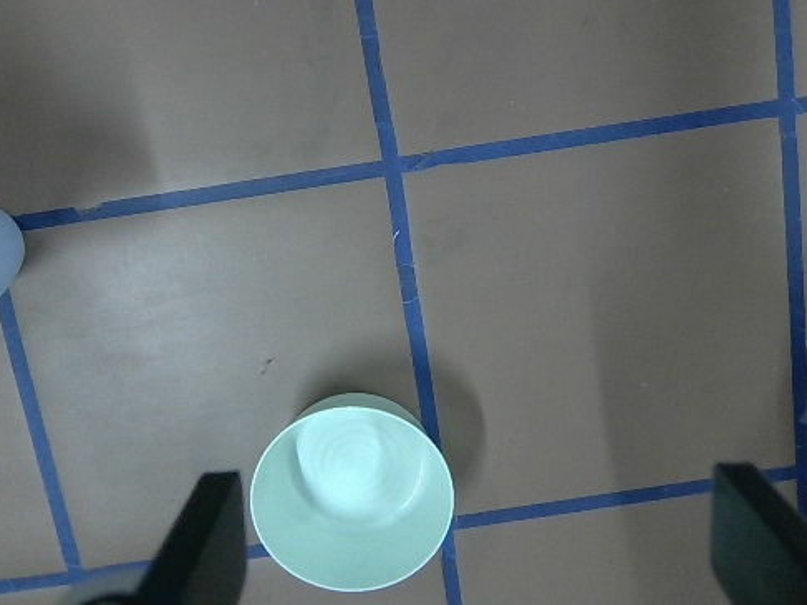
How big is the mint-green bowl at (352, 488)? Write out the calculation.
True size ≈ 11.4 cm
Opposite edges: (274, 556), (429, 440)
Size in the image = √((429 − 274)² + (556 − 440)²) = 194 px
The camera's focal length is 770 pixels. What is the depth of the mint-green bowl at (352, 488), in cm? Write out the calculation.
Distance = focal length × true size / size in the image = 770 × 11.4 / 194 = 45.2 cm
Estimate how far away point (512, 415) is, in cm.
48.9
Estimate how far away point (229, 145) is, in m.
0.45
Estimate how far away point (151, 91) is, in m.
0.45
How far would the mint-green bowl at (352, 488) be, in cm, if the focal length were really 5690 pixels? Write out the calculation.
Distance = focal length × true size / size in the image = 5690 × 11.4 / 194 = 334.4 cm
